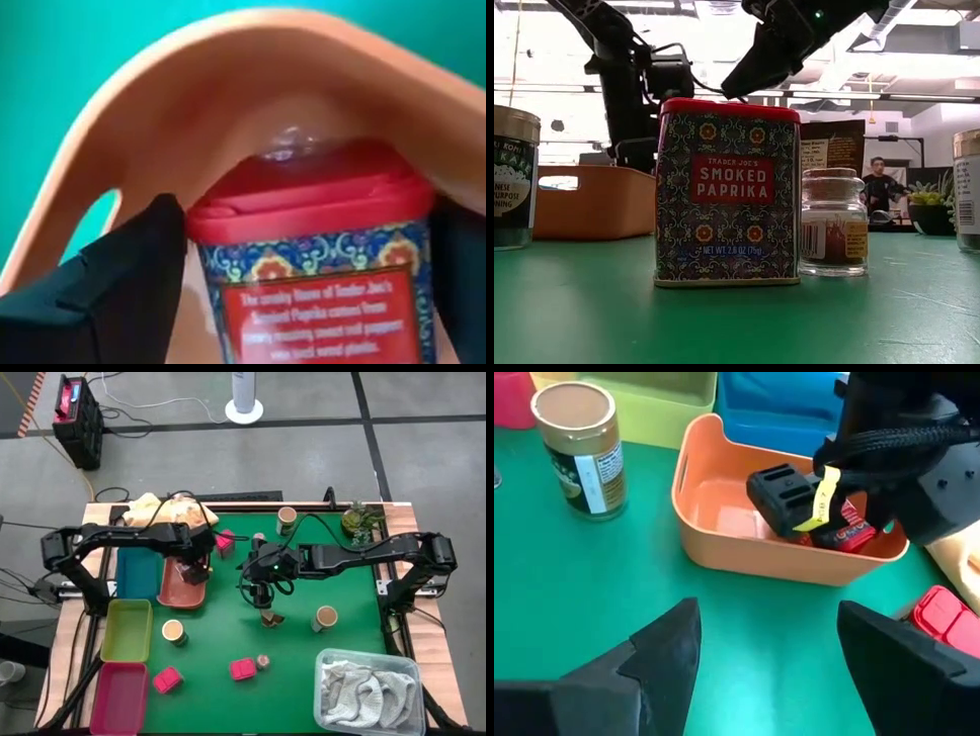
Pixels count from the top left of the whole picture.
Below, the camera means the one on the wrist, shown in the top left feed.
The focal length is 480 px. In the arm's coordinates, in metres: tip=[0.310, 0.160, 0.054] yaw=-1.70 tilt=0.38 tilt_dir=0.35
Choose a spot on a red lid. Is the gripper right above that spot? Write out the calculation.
Red lid: pixel (311, 202)
Where the gripper would land: (300, 219)
Offset right in the image ≈ 0.005 m
Offset up in the image ≈ 0.009 m
Image right, in the arm's axes = (cos(yaw), sin(yaw)) = (cos(-1.70), sin(-1.70)) = (-0.129, -0.992)
Image up, in the arm's axes = (-sin(yaw), cos(yaw)) = (0.992, -0.129)
Move = offset right × image right + offset up × image up = 0.005 × (-0.129, -0.992) + 0.009 × (0.992, -0.129) = (0.008, -0.006) m
New position = tip + move = (0.310, 0.160) + (0.008, -0.006) = (0.318, 0.154) m
Length of the move = √(0.008² + (-0.006)²) = 0.010 m
Lined up (within 0.02 m)? 0.010 < 0.02, so yes
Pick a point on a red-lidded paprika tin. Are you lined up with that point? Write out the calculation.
Red-lidded paprika tin: pixel (312, 285)
Where the gripper would land: (300, 219)
Offset right in the image ≈ 0.005 m
Offset up in the image ≈ -0.005 m
Image right, in the arm's axes = (cos(yaw), sin(yaw)) = (cos(-1.70), sin(-1.70)) = (-0.129, -0.992)
Image up, in the arm's axes = (-sin(yaw), cos(yaw)) = (0.992, -0.129)
Move = offset right × image right + offset up × image up = 0.005 × (-0.129, -0.992) + (-0.005) × (0.992, -0.129) = (-0.006, -0.004) m
New position = tip + move = (0.310, 0.160) + (-0.006, -0.004) = (0.304, 0.156) m
Length of the move = √((-0.006)² + (-0.004)²) = 0.007 m
Lined up (within 0.02 m)? 0.007 < 0.02, so yes
